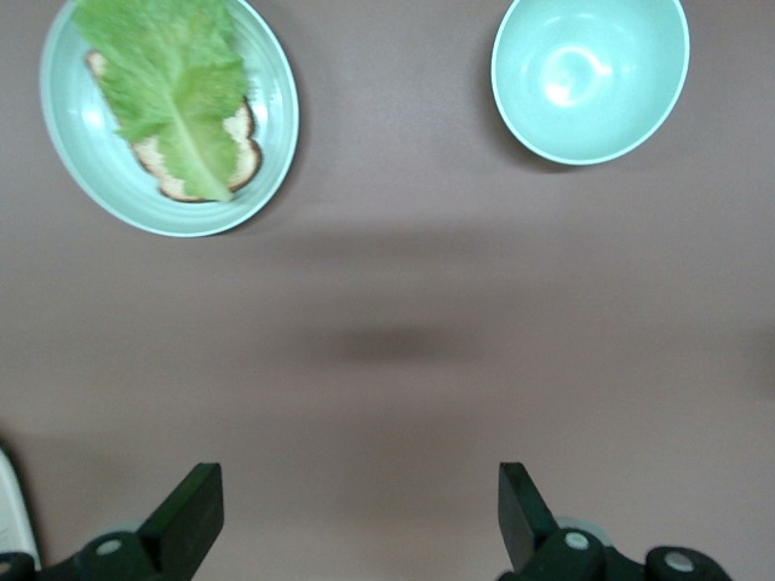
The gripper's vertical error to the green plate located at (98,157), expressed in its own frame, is 15.7 cm up.
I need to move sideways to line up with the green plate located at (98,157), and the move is 23.3 cm to the left.
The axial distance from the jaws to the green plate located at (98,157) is 23.6 cm.
